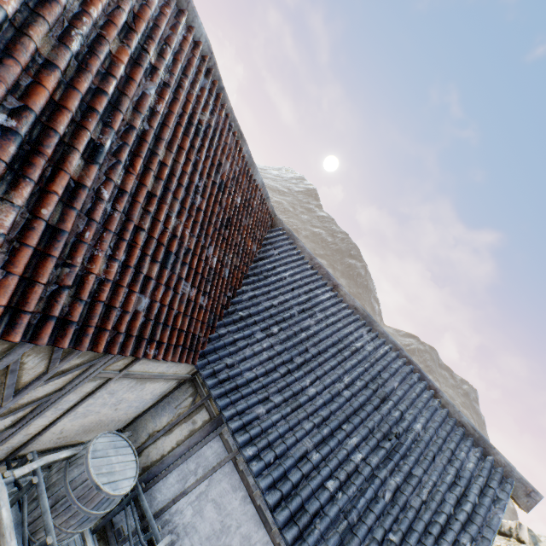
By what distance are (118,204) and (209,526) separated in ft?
16.2

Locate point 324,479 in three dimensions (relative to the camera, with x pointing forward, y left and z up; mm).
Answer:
(3830, -724, -2891)

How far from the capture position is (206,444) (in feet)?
15.5

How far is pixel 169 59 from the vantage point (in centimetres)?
333

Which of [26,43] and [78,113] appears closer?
[26,43]

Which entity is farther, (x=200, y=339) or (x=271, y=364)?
(x=271, y=364)

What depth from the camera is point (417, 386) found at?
216 inches

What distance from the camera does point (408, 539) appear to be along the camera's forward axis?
369 cm

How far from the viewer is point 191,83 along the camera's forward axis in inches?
148

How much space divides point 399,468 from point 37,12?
21.7 ft

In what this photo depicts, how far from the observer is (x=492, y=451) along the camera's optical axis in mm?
4941

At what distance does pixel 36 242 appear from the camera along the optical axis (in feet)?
6.65

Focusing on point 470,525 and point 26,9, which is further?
point 470,525

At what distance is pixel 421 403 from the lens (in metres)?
5.18

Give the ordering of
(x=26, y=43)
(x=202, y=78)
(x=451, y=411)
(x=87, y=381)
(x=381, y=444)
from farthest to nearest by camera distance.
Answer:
1. (x=451, y=411)
2. (x=381, y=444)
3. (x=202, y=78)
4. (x=87, y=381)
5. (x=26, y=43)

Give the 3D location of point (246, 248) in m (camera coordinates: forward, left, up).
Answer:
(6.11, 0.58, 0.54)

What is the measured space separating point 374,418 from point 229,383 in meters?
2.58

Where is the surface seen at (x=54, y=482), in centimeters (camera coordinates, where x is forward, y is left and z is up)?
(369, 296, -283)

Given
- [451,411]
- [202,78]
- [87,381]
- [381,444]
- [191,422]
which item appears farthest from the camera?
[451,411]

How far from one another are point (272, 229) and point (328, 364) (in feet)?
12.8

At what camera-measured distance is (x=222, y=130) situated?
4676mm

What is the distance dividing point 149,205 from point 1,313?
1.70 m

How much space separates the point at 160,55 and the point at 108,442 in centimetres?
538
